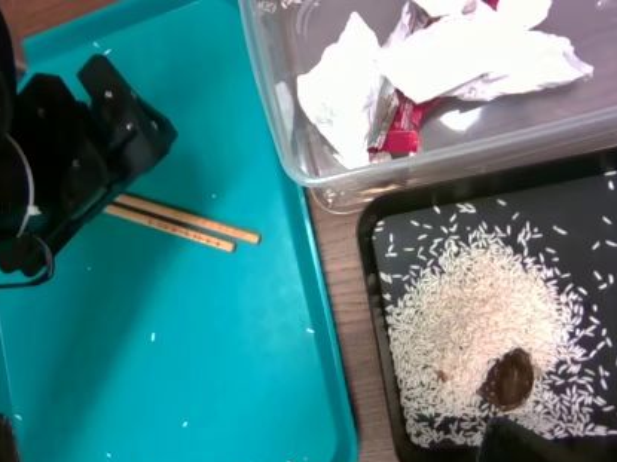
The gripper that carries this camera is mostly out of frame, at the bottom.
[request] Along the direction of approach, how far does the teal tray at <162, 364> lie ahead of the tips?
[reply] 24.6 centimetres.
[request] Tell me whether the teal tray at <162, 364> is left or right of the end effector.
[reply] Left.
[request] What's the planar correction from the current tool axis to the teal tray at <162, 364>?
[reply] 6.8 centimetres left; 16.1 centimetres down.
